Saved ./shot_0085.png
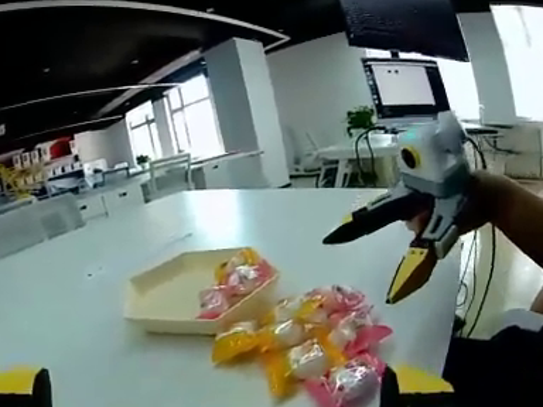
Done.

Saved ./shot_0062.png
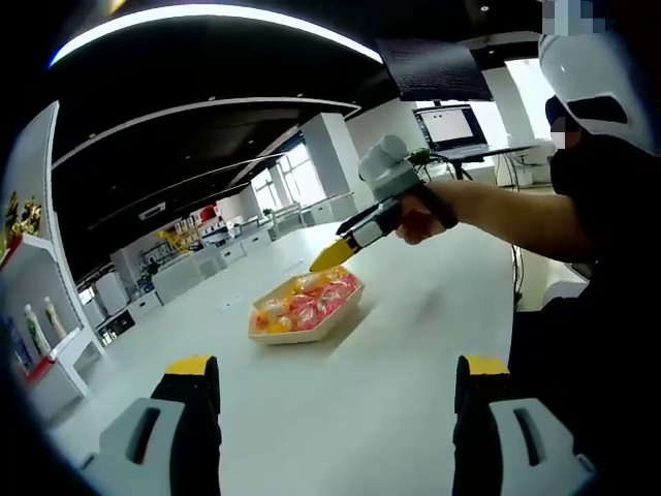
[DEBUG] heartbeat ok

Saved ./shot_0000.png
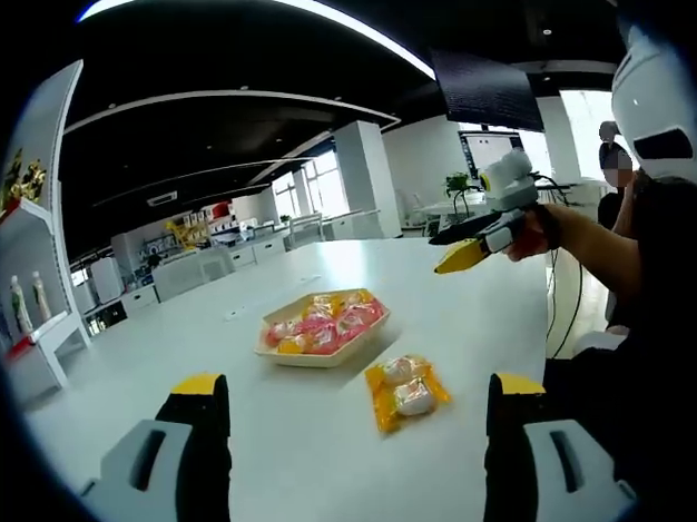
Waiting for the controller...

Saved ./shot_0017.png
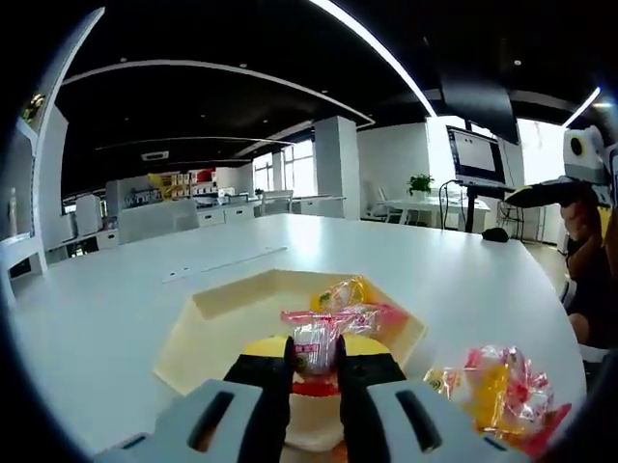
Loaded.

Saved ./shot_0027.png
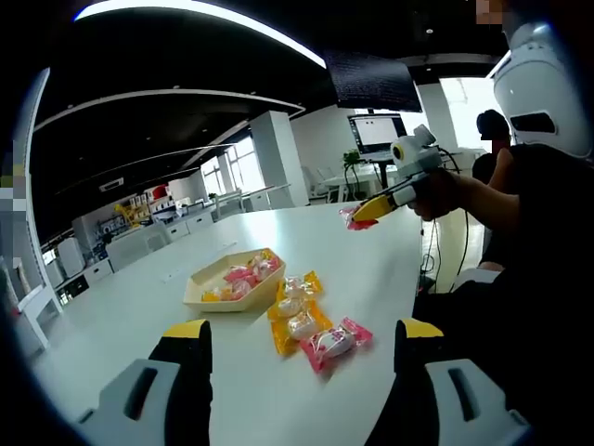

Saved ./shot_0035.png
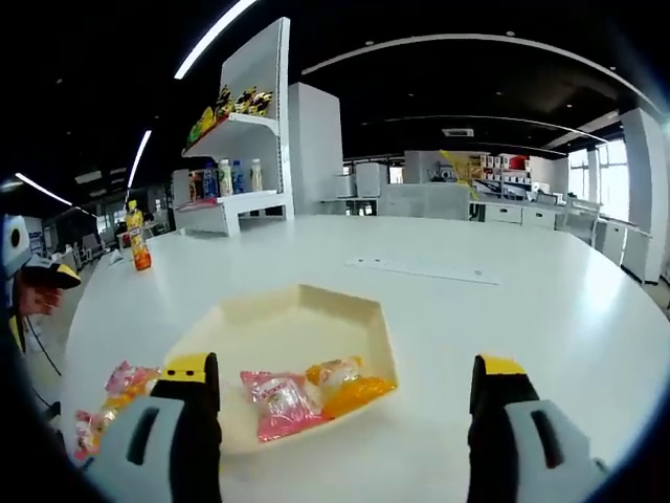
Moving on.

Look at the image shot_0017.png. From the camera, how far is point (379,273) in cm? The distance from the camera to point (379,273) is 31 cm.
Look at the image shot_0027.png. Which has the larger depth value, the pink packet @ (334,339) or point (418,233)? Out of the pink packet @ (334,339) and point (418,233), the one further from the camera is point (418,233).
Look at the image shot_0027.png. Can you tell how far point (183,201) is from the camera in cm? The camera depth at point (183,201) is 559 cm.
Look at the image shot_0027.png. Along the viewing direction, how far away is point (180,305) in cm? The camera sees point (180,305) at a depth of 32 cm.
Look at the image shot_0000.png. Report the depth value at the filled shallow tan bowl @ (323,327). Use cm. The z-distance from the camera to the filled shallow tan bowl @ (323,327) is 32 cm.
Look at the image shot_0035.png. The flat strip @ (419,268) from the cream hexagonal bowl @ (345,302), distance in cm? The actual distance between the flat strip @ (419,268) and the cream hexagonal bowl @ (345,302) is close to 20 cm.
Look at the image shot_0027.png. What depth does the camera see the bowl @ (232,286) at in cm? The camera depth at the bowl @ (232,286) is 30 cm.
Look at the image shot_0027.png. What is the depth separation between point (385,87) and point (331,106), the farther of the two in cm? The extra depth of point (331,106) over point (385,87) is 359 cm.
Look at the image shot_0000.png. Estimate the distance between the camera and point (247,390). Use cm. The z-distance from the camera to point (247,390) is 25 cm.
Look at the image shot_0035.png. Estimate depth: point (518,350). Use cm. The distance between the lens and point (518,350) is 16 cm.
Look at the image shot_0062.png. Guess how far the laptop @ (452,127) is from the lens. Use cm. The depth of the laptop @ (452,127) is 77 cm.
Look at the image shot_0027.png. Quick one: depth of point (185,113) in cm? The camera is separated from point (185,113) by 275 cm.
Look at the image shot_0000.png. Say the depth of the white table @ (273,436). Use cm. Looking through the camera, the white table @ (273,436) is about 17 cm away.
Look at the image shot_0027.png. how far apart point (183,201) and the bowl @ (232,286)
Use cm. The vector from point (183,201) to the bowl @ (232,286) has a length of 660 cm.
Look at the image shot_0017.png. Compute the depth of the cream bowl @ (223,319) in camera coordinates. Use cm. The image puts the cream bowl @ (223,319) at a depth of 19 cm.
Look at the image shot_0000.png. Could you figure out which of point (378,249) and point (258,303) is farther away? Of point (378,249) and point (258,303), the one with the larger depth is point (378,249).
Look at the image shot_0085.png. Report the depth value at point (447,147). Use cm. Point (447,147) lies at roughly 27 cm from the camera.
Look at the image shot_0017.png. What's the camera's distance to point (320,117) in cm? Point (320,117) is at a depth of 405 cm.
